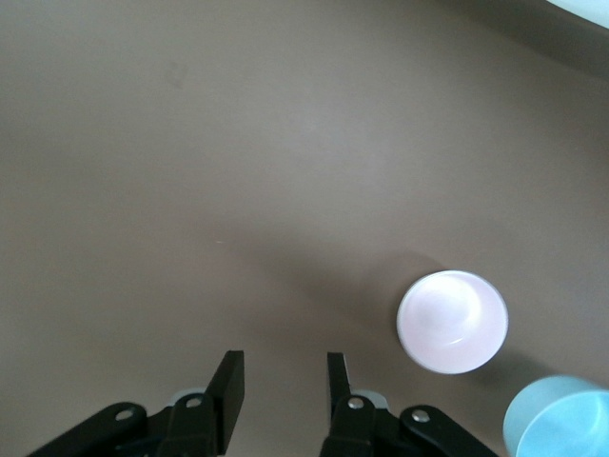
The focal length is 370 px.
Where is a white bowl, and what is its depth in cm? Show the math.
Pixel: (453, 313)
Endpoints: (397, 322), (507, 322)
Size in the image = 507 - 397 = 110 px
True size ≈ 12.5 cm
Depth = focal length × true size / size in the image = 370 × 12.5 / 110 = 42.0 cm
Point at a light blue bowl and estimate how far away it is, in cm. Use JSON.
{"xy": [557, 418], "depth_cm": 41.4}
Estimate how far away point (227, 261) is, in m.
0.484
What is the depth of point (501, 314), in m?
0.429
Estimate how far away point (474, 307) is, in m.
0.447
